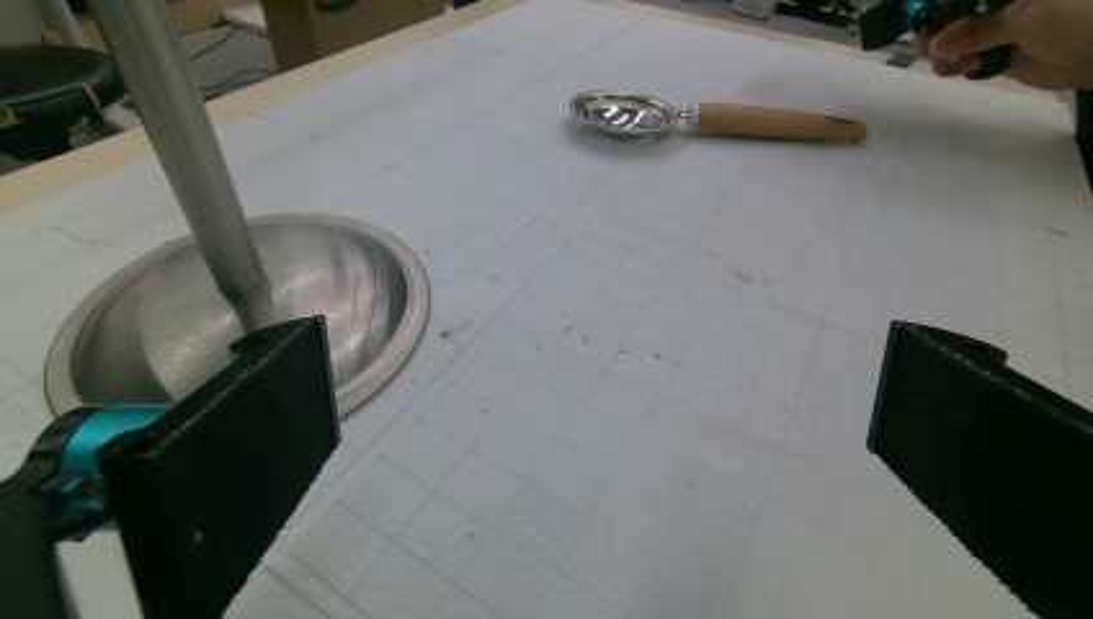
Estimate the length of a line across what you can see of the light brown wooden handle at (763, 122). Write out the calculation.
Real size ≈ 12.7 cm
Edges: (689, 116), (866, 132)
Size in the image = sqrt((866 - 689)^2 + (132 - 116)^2) = 178 px
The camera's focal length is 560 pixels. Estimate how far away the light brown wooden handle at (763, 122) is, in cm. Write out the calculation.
Depth = focal length * real size / size in the image = 560 * 12.7 / 178 = 40.0 cm
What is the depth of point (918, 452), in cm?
8.3
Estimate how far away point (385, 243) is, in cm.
27.8
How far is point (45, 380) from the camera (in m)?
0.21
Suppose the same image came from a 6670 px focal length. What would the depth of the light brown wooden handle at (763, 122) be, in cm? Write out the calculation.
Depth = focal length * real size / size in the image = 6670 * 12.7 / 178 = 475.9 cm
